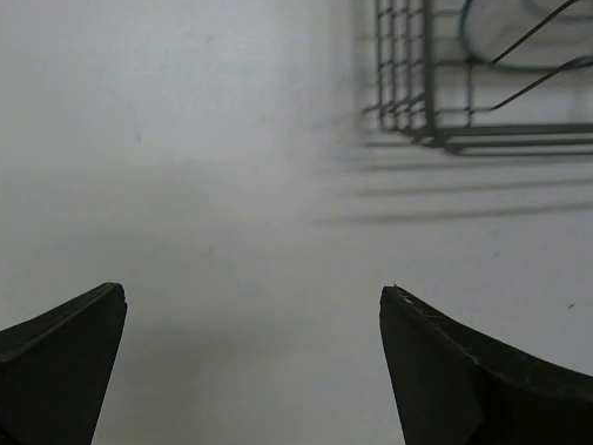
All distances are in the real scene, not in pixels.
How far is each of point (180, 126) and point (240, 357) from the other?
15.7cm

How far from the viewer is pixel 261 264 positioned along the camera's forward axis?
12.08 inches

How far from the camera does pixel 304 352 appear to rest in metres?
0.319

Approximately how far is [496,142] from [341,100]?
0.121 metres

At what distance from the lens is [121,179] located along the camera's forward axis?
280mm

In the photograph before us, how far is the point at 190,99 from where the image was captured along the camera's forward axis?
0.943 ft

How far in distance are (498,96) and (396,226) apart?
0.119m

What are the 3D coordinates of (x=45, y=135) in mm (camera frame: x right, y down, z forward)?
(-150, -52, 267)

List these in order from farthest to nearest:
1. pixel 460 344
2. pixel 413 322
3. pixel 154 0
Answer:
pixel 154 0
pixel 413 322
pixel 460 344

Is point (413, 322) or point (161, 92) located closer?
point (413, 322)

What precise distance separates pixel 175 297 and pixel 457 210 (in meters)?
0.208

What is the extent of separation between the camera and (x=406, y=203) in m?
0.330

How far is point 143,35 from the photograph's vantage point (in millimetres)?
278

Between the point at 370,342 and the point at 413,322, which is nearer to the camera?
the point at 413,322

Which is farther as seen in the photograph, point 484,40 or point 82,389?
point 484,40

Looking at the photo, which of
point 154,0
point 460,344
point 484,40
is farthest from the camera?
point 484,40

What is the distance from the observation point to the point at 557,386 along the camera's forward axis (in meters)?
0.069

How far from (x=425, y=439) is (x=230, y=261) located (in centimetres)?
21.0

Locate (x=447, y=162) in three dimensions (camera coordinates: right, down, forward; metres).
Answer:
(0.107, -0.042, 0.336)

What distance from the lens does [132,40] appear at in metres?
0.276

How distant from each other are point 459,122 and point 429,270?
10.7cm

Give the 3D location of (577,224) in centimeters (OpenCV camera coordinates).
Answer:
(21.6, 0.2, 36.7)

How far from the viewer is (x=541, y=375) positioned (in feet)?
0.255
